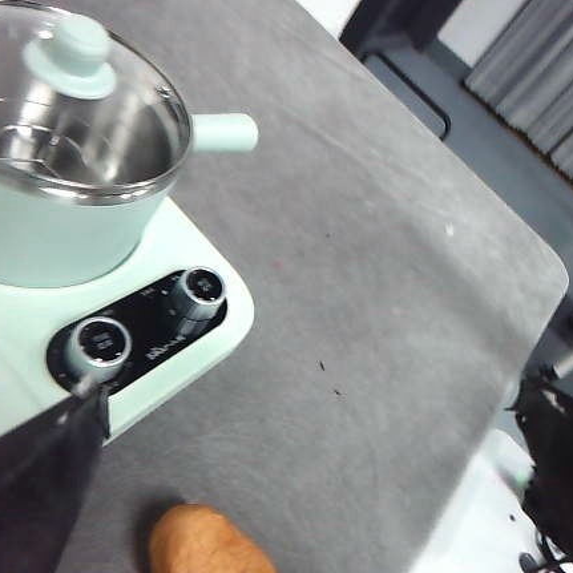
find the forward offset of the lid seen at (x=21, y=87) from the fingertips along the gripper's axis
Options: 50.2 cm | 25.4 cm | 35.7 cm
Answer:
25.4 cm
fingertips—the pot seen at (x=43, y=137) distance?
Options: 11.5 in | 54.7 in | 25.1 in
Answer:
11.5 in
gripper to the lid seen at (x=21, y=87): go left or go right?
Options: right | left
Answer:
left
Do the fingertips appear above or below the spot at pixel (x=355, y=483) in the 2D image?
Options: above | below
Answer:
above
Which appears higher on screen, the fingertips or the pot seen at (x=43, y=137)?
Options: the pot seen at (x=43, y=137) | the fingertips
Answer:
the pot seen at (x=43, y=137)
